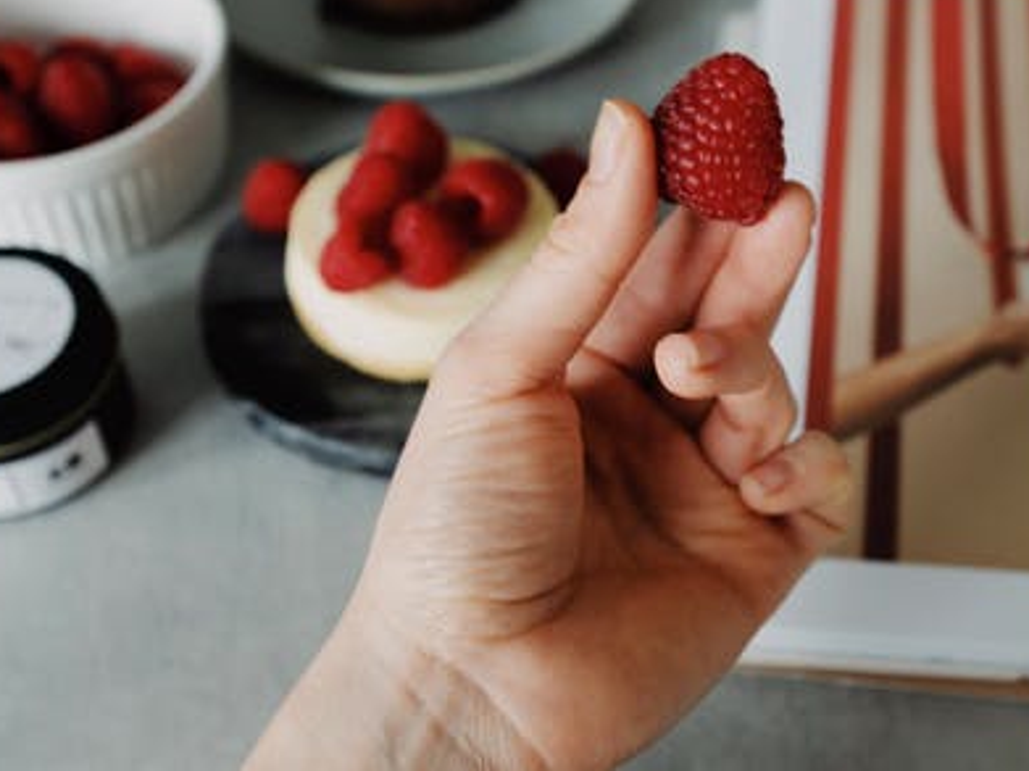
What distance separates the mini cheesecake from the camera?
Answer: 549 mm.
How far do you reckon the point at (x=511, y=543) is from the raspberry topped dessert @ (x=403, y=240)?
Answer: 127 mm.
For this image, determine the depth of the raspberry topped dessert @ (x=403, y=240).
Answer: 548 mm.
How far away does the red raspberry @ (x=722, y=140) sit from the point where this was shot?
Answer: 404 mm.
Quick one: depth of the point at (x=985, y=498)?
Answer: 523 mm.
Taking depth into account, what's the distance between the mini cheesecake @ (x=393, y=303) and the red raspberry @ (x=722, y=140)?
Answer: 165 mm.
